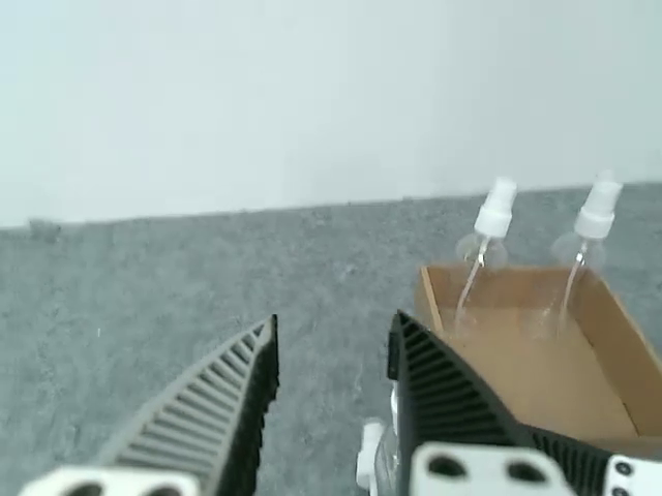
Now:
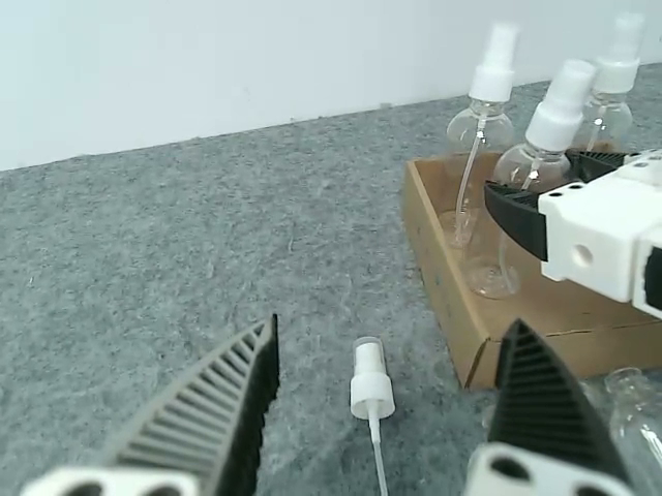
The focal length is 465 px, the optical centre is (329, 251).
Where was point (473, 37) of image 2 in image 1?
[488, 149]
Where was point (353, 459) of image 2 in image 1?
out of view
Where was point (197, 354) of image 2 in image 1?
hidden
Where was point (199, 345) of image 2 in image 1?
hidden
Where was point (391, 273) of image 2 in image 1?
hidden
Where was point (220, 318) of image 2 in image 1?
hidden
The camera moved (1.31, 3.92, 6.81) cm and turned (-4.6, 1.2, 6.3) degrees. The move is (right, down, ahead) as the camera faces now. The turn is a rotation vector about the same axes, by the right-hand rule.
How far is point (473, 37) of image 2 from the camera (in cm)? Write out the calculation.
In image 1: (488, 149)
Lens distortion: small
Without the rotation = (488, 149) rotated by (4.6, -1.2, -6.3) degrees = (466, 93)
Disparity in y = 93 - 37 = 56 px
Pixels from centre = 93 - 251 = -158 px
Depth = (focal length · move down - pixels from centre · move ahead) / disparity = (465 · 3.92 - (-158) · 6.81) / 56 = (1822.8 - (-1075.98)) / 56 = 2898.78 / 56 = 51.8 cm
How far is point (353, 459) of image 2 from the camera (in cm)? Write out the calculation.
In image 1: out of view, so can't triangulate
Estimated depth ≈ 25.0 cm
